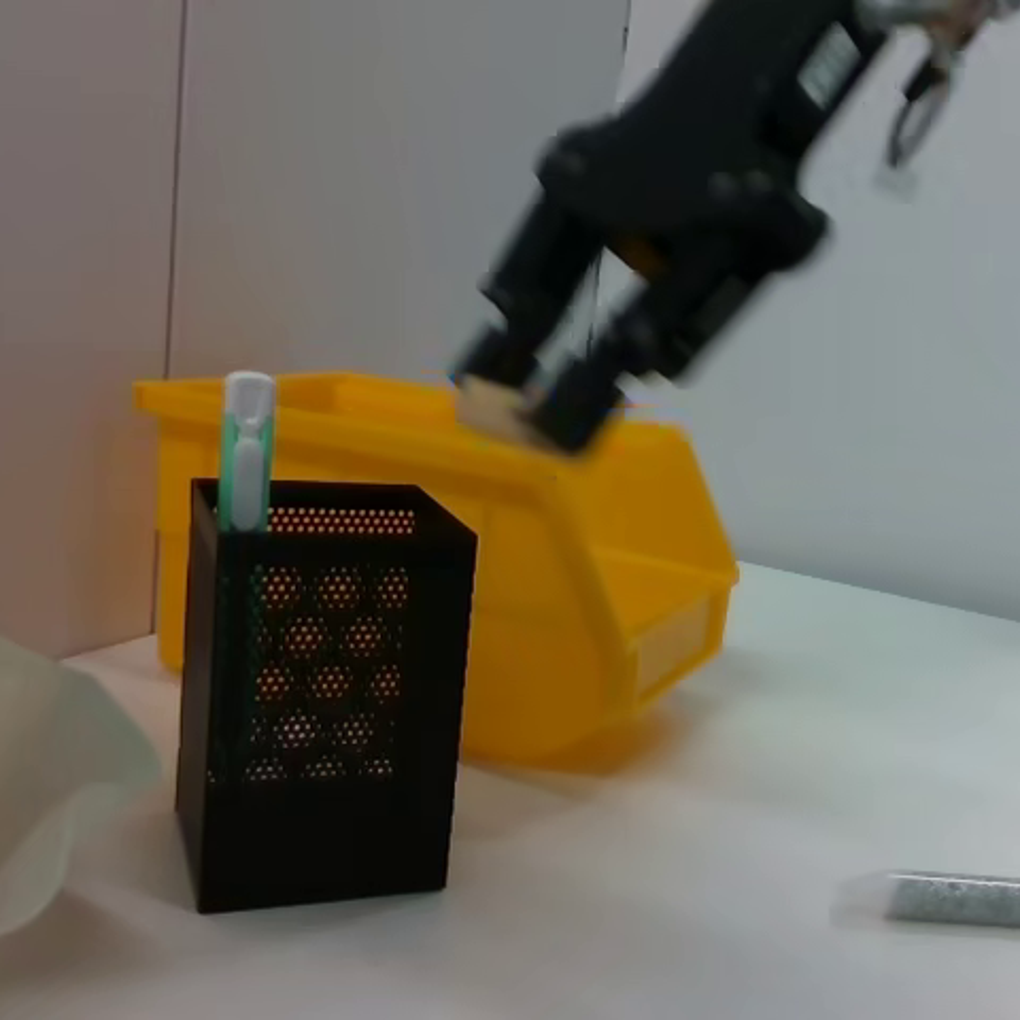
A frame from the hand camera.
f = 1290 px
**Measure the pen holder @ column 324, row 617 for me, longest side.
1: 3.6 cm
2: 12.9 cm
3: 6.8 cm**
2

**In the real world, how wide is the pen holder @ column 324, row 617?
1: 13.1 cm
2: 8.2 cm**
2

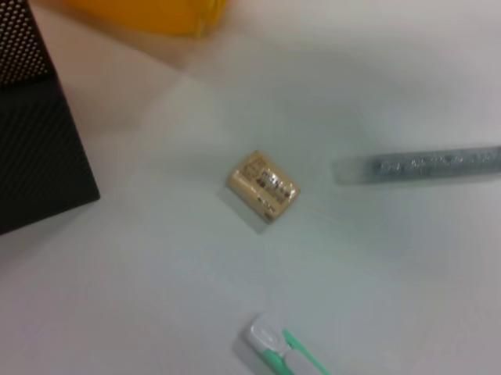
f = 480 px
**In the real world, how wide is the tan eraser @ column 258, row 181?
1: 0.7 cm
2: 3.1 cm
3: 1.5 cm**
2

